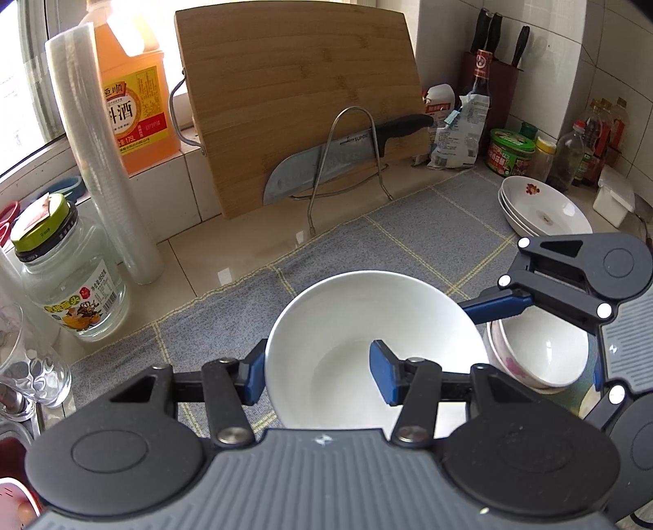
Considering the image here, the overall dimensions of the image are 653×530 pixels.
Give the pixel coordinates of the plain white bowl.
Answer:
(368, 334)

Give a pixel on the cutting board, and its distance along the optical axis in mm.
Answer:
[297,101], 310 mm

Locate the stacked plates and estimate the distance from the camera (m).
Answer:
[543,208], 0.416 m

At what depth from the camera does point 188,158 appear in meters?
0.331

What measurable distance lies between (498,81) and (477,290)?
0.465m

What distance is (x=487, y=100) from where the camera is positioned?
0.442 metres

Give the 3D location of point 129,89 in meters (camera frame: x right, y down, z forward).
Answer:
(-0.209, -0.200, 0.233)

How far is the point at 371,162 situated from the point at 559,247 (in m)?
0.310

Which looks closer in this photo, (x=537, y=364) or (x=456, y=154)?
(x=537, y=364)

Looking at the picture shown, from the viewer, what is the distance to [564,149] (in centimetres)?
45.8

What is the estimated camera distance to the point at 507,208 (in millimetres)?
381

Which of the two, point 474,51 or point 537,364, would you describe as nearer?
point 537,364

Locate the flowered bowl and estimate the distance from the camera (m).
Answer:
(539, 351), 0.252 m

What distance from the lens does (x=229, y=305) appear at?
0.298 metres

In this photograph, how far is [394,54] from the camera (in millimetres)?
359

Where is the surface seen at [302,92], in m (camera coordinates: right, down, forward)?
(-0.024, -0.211, 0.309)

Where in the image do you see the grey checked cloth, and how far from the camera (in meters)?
(408,236), 0.383 meters

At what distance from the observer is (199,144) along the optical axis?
27.2cm

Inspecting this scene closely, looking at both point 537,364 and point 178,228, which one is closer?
point 537,364

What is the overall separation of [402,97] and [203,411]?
474mm

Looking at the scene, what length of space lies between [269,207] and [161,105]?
209 millimetres

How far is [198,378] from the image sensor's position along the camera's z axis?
0.092 metres

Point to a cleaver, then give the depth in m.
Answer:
[327, 163], 0.352 m
